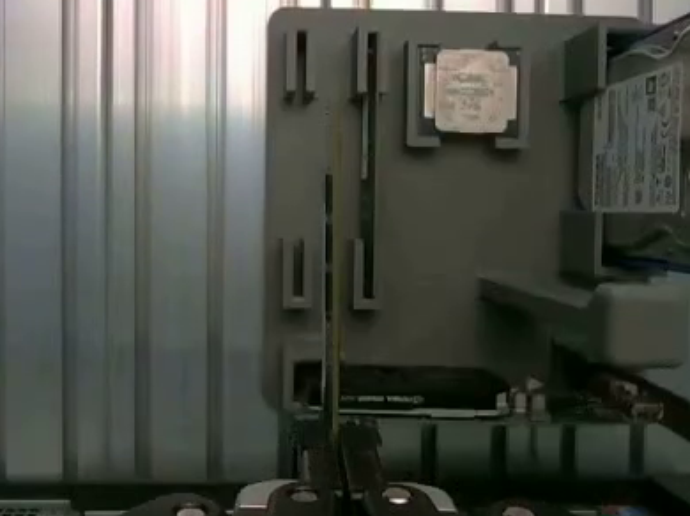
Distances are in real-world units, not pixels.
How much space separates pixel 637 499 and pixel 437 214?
0.615 feet

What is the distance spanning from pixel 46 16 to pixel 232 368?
0.215 meters

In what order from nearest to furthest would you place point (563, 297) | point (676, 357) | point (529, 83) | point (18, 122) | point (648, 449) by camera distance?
point (676, 357)
point (563, 297)
point (18, 122)
point (529, 83)
point (648, 449)

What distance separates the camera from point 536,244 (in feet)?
1.274

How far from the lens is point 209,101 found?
368 mm

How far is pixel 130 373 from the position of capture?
1.217ft

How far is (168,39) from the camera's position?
36.3cm

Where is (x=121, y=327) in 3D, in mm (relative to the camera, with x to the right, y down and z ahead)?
(-121, 38, 369)

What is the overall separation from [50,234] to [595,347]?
27.1 cm

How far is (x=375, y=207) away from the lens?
374 millimetres

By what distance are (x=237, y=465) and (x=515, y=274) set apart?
18.2 centimetres

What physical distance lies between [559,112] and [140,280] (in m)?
0.244

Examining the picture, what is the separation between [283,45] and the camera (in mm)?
365

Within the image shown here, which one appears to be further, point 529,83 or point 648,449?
point 648,449

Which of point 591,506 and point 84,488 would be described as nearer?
point 84,488

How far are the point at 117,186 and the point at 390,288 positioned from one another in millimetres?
156

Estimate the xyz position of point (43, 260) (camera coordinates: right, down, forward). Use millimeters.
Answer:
(-163, 2, 361)

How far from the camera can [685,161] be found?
11.44 inches

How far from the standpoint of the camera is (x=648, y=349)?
25.5cm

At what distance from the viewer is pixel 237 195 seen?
372mm

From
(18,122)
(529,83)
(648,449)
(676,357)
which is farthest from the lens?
(648,449)

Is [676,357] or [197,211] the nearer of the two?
[676,357]

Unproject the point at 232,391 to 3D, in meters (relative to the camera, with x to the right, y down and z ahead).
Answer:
(-0.062, 0.072, 0.377)
